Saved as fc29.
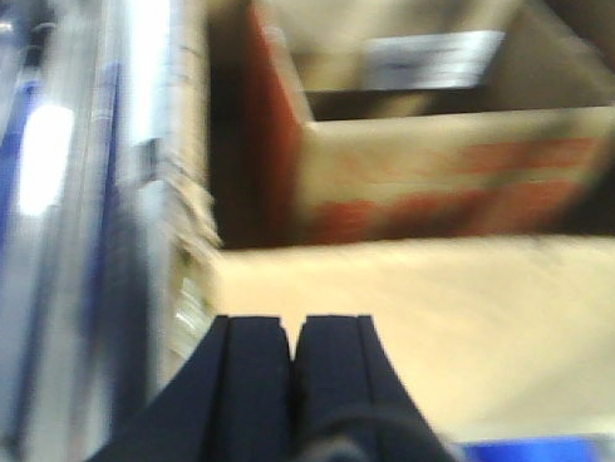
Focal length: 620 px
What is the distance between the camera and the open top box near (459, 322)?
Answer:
26.3 centimeters
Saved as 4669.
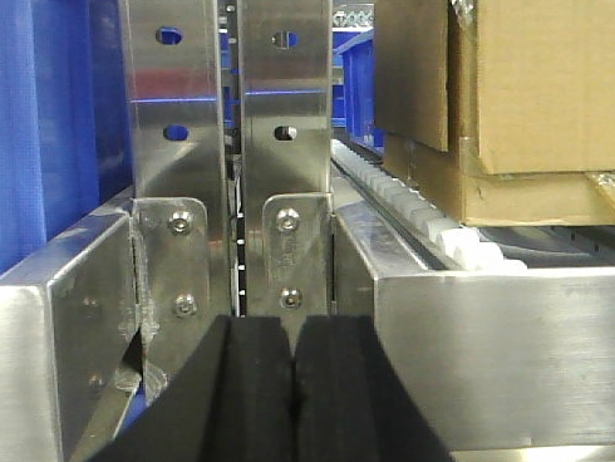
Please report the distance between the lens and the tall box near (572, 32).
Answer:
38.3 centimeters
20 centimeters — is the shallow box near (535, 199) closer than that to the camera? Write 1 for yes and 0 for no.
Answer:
0
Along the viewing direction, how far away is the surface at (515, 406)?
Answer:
22.8 centimeters
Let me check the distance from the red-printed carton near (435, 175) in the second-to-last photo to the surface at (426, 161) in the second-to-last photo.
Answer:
1.4 centimeters
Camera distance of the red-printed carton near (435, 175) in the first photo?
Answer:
33.7 centimeters
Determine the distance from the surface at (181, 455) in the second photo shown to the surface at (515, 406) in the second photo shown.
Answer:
18.2 centimeters
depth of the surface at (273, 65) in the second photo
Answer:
31.5 centimeters
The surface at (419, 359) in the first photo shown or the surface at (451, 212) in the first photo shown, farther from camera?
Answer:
The surface at (451, 212) in the first photo shown
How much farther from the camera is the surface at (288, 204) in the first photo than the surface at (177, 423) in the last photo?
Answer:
26.2 centimeters
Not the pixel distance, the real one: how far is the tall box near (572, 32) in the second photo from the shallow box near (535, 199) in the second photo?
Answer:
11.9 centimeters
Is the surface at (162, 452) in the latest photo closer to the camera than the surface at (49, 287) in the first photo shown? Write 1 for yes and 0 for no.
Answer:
1
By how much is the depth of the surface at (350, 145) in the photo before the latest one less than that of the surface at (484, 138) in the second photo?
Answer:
10.3 centimeters
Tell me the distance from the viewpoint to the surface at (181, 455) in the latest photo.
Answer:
7.3 centimeters
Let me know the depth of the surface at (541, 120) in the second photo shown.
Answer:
40.4 centimeters
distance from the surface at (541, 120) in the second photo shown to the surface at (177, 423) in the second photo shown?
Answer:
37.7 centimeters
